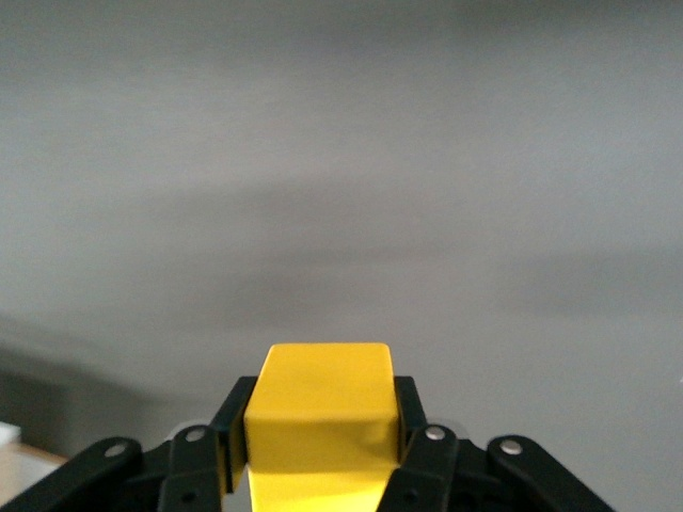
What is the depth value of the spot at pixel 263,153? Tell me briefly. From where the picture was taken, the spot at pixel 263,153 is about 36.4 centimetres away.
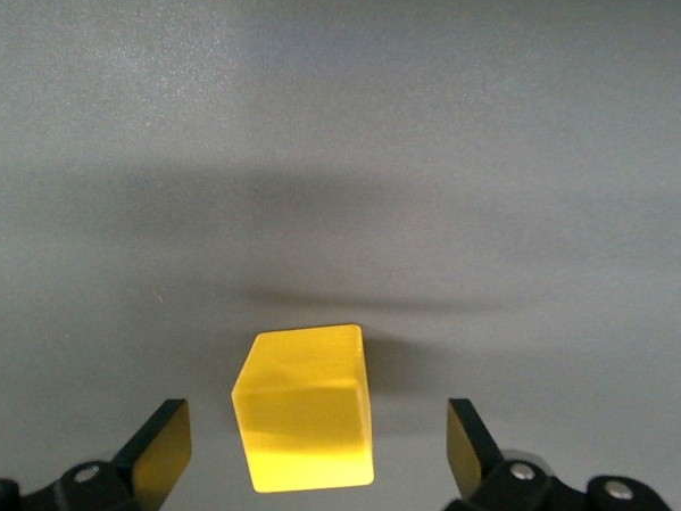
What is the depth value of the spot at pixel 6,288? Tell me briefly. From where the picture was taken, the spot at pixel 6,288 is about 20.5 centimetres away.
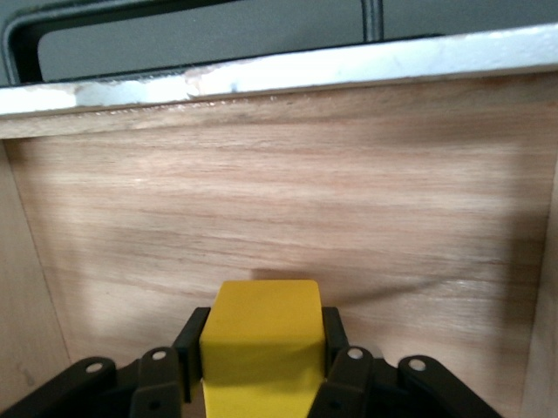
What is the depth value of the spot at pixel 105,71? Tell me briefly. From where the picture was taken, the spot at pixel 105,71 is about 28.6 centimetres away.
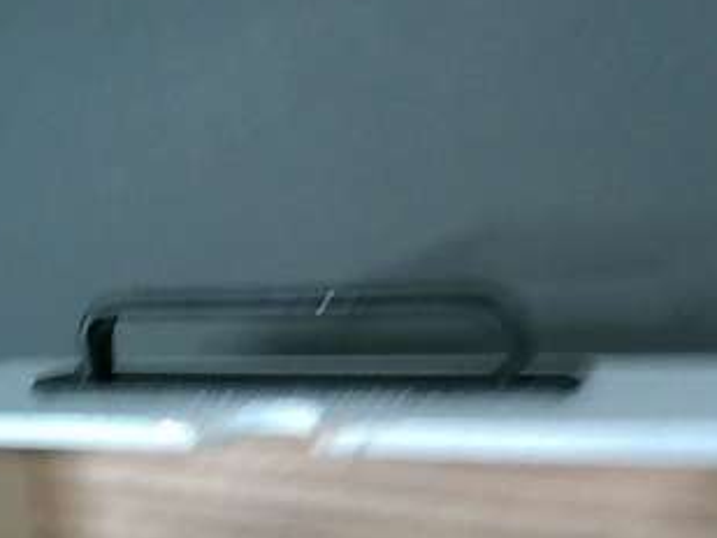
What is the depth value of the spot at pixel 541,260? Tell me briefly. From where the picture was taken, the spot at pixel 541,260 is about 41.8 centimetres away.
